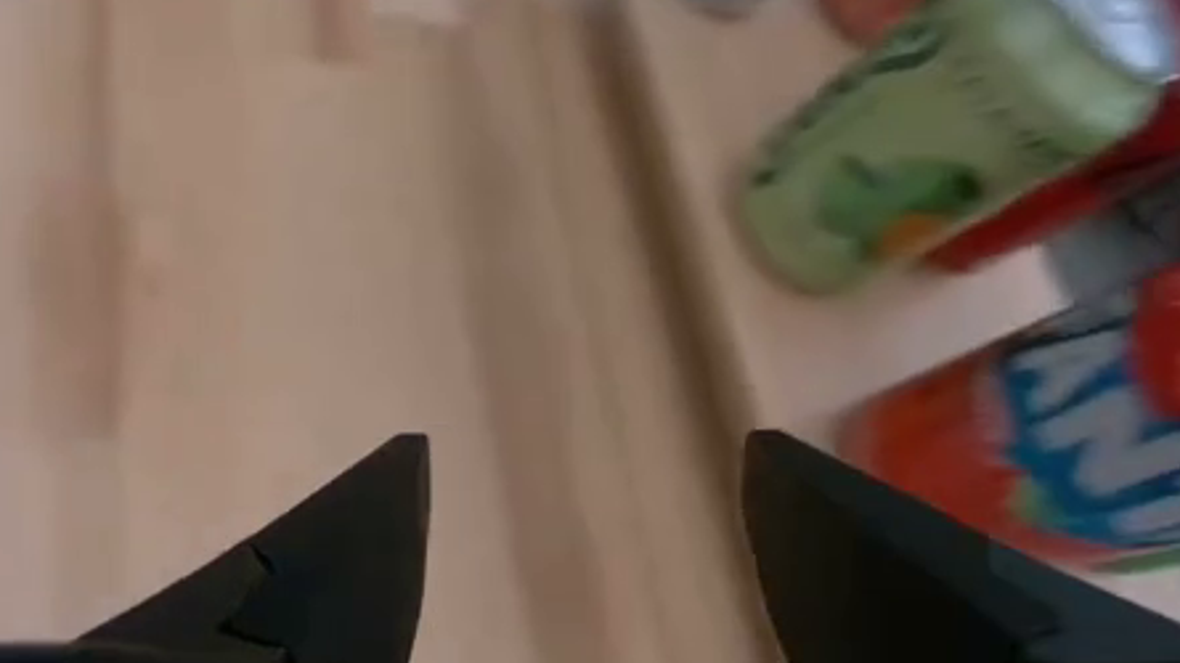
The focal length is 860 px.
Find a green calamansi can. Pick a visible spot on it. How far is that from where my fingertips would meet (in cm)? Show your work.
Where the fingertips would meet: pixel (600, 462), depth ≈ 10.9 cm
Green calamansi can: pixel (1008, 83), depth ≈ 22.3 cm
Forward = object depth − fingertip depth = 22.3 − 10.9 = 11.4 cm
Right of the fingertips ≈ 11.8 cm
Down from the fingertips ≈ -7.9 cm
Straight-line distance = √(forward² + right² + down²) = √(11.4² + 11.8² + (-7.9)²) = 18.2 cm
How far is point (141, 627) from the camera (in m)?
0.06
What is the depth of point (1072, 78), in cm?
22.0
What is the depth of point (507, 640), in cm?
25.9
